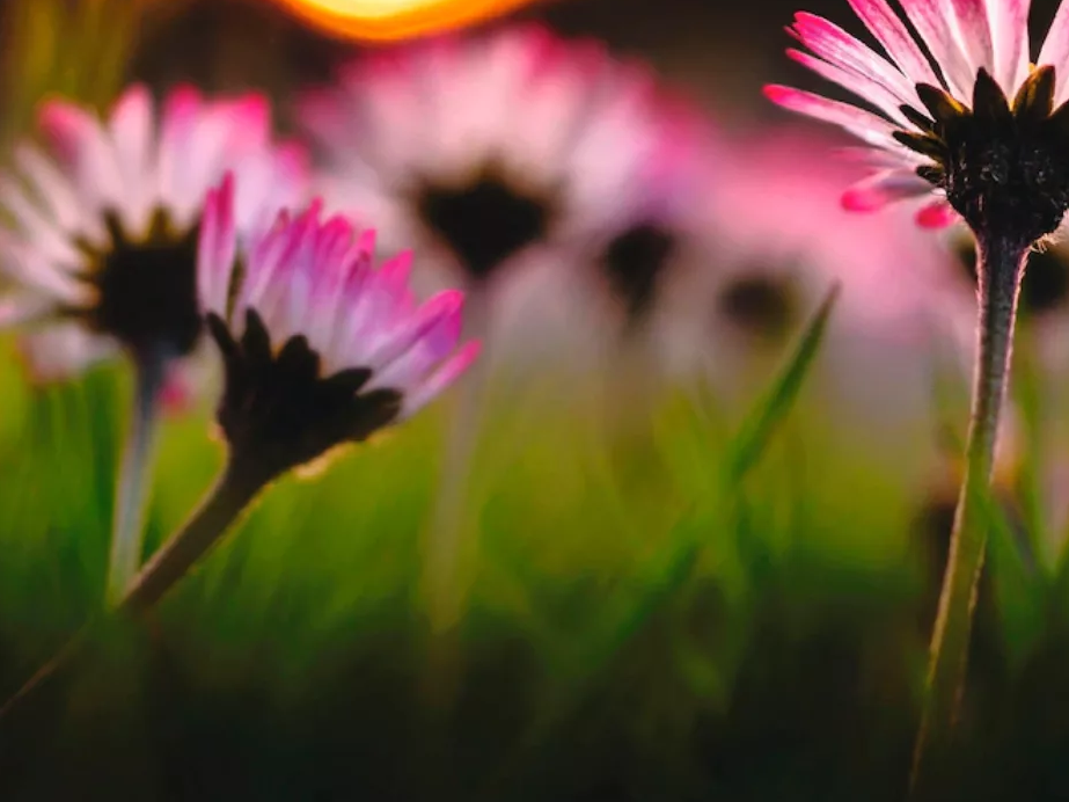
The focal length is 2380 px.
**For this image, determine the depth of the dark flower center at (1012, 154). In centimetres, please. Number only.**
10.0

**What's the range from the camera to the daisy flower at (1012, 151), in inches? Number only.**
3.9

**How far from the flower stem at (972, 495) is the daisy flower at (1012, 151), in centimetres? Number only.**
1.5

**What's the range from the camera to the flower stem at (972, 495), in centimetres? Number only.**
10.3

